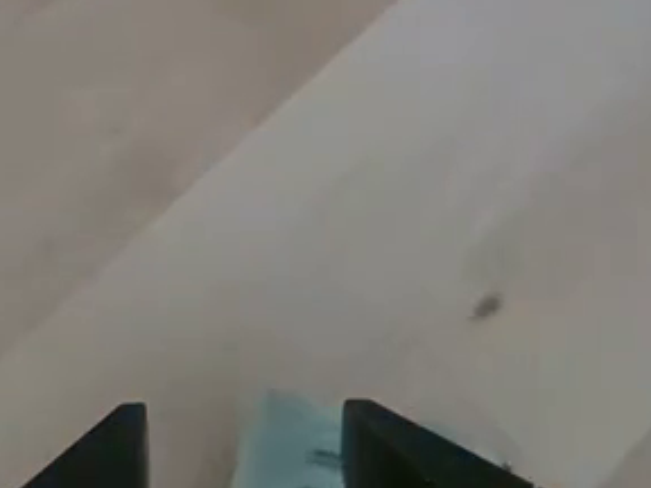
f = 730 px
| point <281, 1> depth from viewpoint (centimeters) | 15.4 |
| point <417, 41> distance from lens (centimeters) | 16.0 |
| viewer distance to point <392, 288> (centimeters) | 14.5 |
| distance camera to point <202, 224> (centimeters) | 13.9 |
| Euclidean point <417, 41>–point <281, 1> (centimeters) | 2.9 |
| distance camera to point <195, 195> (centimeters) | 14.0 |
| lens-to-point <181, 308> distance (centimeters) | 13.4 |
| point <324, 107> z-depth (centimeters) | 15.1 |
